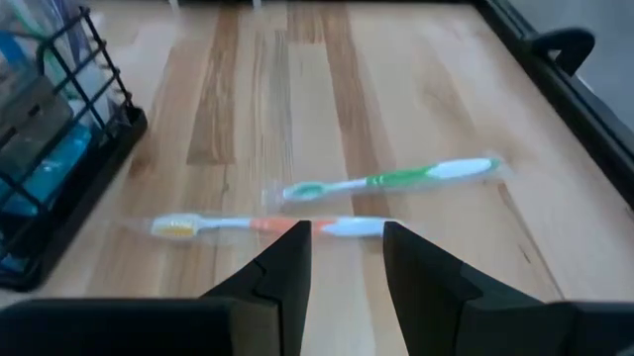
How far is the fingertip position from the toothbrush seen at (x=452, y=171)?
About 18.8 centimetres.
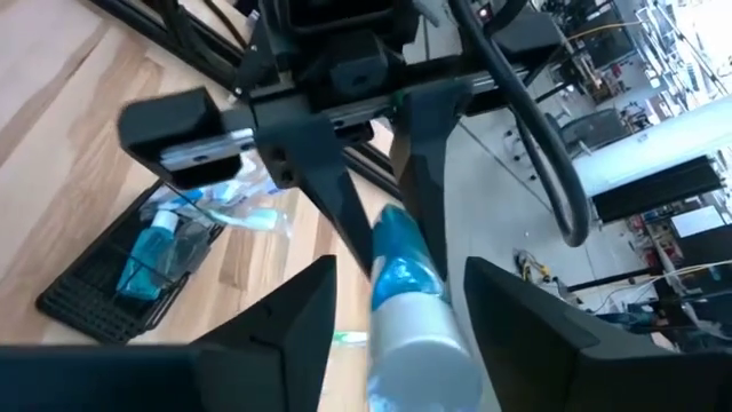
How far is the fingertip position from the white cap seen at (x=426, y=378)?
About 4.0 centimetres.
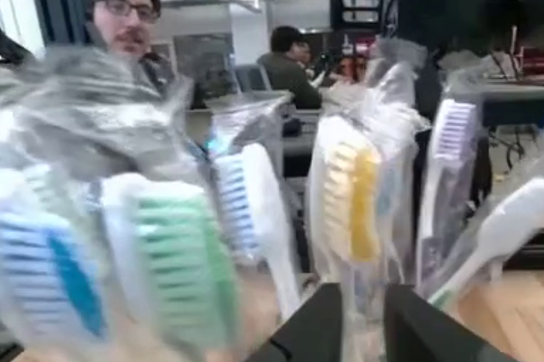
How far is the fingertip position from the toothbrush seen at (x=519, y=224)?
About 8.3 centimetres.
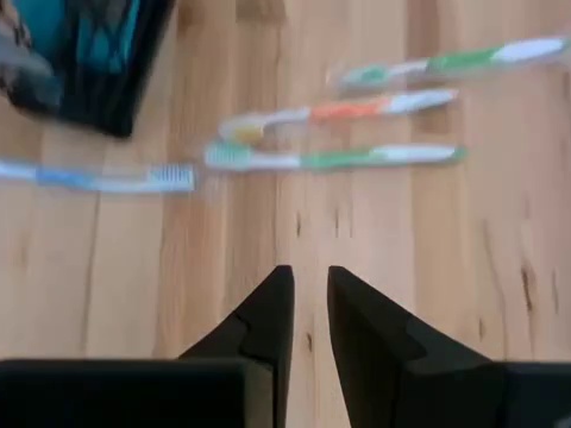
How far is the fingertip position from the green-bristled toothbrush seen at (x=528, y=51)?
About 30.1 centimetres.
